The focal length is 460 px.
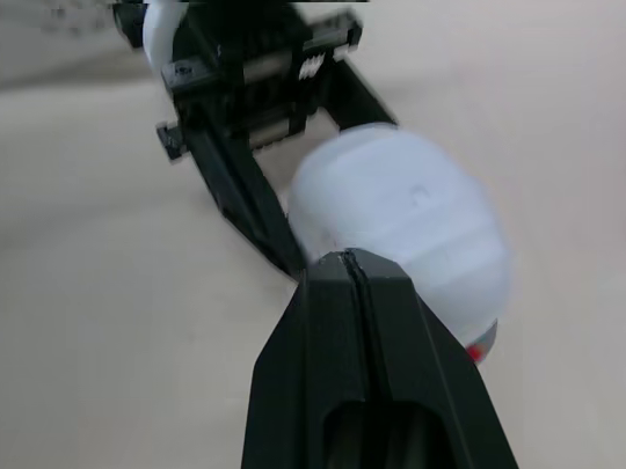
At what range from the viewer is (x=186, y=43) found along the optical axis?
151mm

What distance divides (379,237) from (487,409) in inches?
2.04

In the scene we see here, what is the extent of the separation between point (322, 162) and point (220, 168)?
43 millimetres

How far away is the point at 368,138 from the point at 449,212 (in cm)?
3.2

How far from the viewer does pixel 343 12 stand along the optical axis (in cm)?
16.3

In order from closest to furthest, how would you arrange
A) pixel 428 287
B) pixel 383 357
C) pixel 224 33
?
pixel 383 357 < pixel 428 287 < pixel 224 33

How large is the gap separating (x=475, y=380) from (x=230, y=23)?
0.129m

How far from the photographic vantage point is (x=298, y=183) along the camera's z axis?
0.428 ft

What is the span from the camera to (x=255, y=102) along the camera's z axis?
165 mm

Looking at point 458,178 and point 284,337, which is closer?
point 284,337

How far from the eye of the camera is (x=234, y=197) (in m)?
0.148

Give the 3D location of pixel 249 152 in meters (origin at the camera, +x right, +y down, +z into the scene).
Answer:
(-0.021, -0.028, 0.153)

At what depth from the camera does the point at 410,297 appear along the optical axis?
0.072 meters

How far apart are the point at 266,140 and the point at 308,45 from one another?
4.5cm

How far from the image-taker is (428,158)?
0.124m

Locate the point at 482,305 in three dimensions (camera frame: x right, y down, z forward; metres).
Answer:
(0.040, 0.017, 0.108)

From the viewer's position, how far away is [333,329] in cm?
6.5

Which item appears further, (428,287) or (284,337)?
(428,287)

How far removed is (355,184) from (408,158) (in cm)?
1.8

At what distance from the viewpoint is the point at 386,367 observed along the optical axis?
0.061m

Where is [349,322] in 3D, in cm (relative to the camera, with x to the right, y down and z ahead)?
(0.5, 1.3, 6.7)

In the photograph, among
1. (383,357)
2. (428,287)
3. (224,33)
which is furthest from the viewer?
(224,33)
